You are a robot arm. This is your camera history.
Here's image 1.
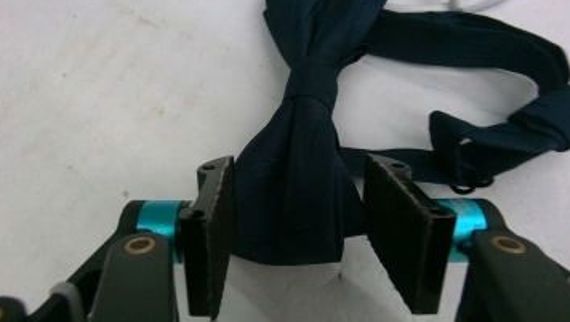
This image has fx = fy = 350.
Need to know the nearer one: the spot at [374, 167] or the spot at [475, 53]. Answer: The spot at [374, 167] is nearer the lens.
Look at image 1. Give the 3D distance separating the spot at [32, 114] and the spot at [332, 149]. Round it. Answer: Best guess: 13 centimetres.
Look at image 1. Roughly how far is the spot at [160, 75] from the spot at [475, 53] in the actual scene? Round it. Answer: They're about 12 centimetres apart.
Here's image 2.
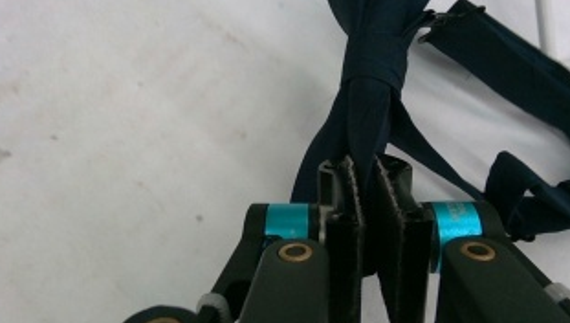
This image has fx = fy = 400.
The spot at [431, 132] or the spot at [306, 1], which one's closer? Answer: The spot at [431, 132] is nearer the lens.
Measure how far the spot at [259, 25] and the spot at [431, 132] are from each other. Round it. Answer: Straight line: 9 centimetres.
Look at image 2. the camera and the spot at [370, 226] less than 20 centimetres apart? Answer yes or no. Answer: Yes.
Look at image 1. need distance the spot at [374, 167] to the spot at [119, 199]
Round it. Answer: About 9 centimetres, straight-line.
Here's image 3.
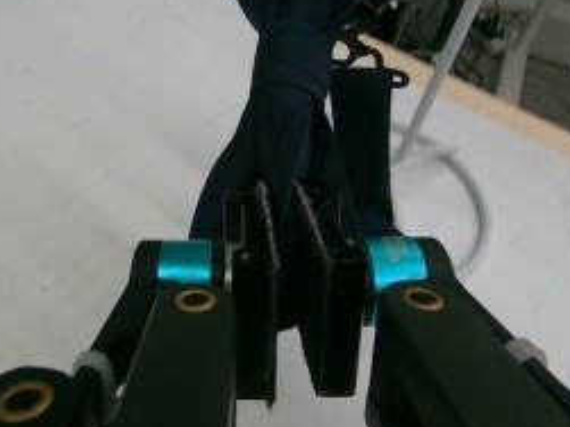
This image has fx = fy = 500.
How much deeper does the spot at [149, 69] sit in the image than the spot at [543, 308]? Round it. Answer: 8 centimetres farther.
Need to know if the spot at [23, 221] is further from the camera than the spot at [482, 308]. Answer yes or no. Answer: Yes.
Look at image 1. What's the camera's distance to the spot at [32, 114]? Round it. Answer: About 14 centimetres from the camera.
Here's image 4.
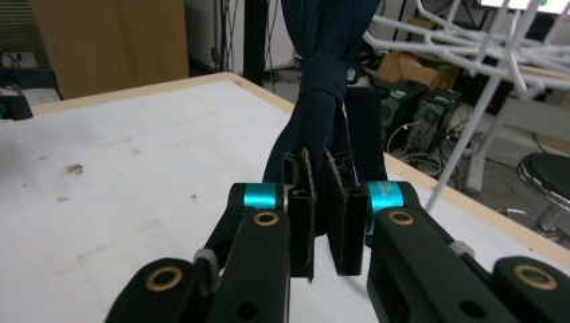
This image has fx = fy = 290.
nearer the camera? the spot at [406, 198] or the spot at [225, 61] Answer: Pretty sure it's the spot at [406, 198].
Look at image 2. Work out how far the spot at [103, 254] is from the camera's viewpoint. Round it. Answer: About 14 centimetres.
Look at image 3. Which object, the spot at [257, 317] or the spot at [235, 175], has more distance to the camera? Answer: The spot at [235, 175] is farther.
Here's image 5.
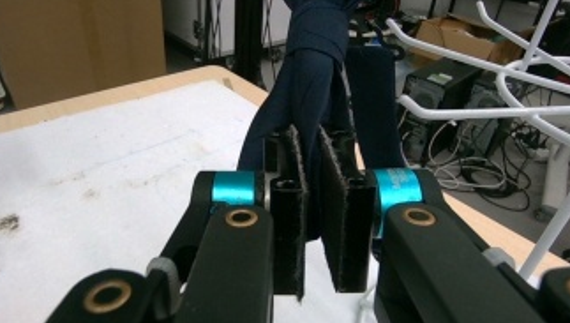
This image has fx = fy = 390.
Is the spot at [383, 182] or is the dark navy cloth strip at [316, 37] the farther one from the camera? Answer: I'd go with the dark navy cloth strip at [316, 37].
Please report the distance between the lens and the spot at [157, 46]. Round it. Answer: Estimated at 200 centimetres.
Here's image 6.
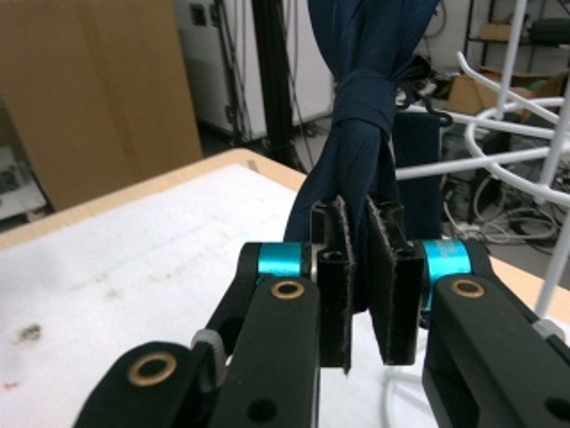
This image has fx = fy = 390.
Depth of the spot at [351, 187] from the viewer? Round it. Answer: The camera is 11 centimetres from the spot at [351, 187].
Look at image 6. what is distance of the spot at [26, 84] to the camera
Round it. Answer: Somewhere near 162 centimetres.
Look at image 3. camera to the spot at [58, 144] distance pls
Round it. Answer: The depth is 27 centimetres.
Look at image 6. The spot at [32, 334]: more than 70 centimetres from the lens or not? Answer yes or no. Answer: No.
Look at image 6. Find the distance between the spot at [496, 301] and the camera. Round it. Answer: 6 centimetres.
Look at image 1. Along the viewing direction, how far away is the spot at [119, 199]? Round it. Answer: Maybe 13 centimetres.
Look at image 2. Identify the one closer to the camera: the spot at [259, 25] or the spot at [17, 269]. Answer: The spot at [17, 269] is nearer the lens.
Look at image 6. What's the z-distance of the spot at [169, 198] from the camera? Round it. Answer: It's roughly 57 centimetres from the lens.
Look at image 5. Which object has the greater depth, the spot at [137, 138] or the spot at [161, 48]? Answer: The spot at [161, 48].
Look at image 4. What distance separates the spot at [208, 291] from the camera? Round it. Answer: About 6 centimetres from the camera.
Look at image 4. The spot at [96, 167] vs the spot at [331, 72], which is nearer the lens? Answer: That's the spot at [331, 72].
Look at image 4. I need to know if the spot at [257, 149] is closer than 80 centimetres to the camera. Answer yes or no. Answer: Yes.
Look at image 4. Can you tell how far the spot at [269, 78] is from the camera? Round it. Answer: It's roughly 269 centimetres from the lens.
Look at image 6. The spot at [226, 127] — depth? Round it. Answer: It's roughly 237 centimetres from the lens.
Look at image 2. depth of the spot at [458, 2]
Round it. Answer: It's 16 centimetres away.
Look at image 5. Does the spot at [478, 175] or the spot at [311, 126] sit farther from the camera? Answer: It would be the spot at [478, 175].
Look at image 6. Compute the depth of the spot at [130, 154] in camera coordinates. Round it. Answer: It's about 196 centimetres away.
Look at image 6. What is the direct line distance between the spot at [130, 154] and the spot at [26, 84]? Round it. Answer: Around 50 centimetres, point to point.
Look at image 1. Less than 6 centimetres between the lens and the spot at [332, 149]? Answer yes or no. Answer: No.
